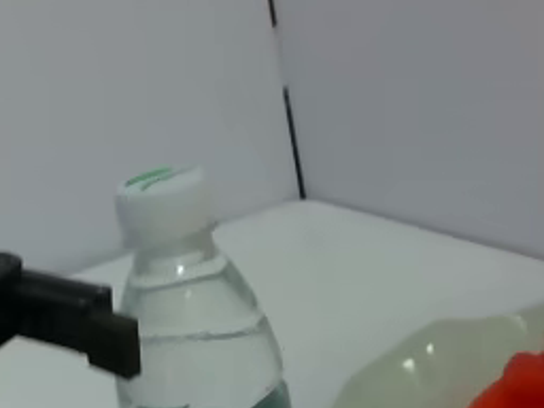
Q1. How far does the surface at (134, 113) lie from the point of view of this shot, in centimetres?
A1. 95.8 cm.

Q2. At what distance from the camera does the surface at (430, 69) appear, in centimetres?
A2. 84.9 cm.

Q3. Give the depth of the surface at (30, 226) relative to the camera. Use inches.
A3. 36.7 in.

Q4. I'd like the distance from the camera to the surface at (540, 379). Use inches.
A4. 19.2 in.

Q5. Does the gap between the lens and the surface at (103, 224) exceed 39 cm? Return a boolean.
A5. True

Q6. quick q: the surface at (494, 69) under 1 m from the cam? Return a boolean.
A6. True

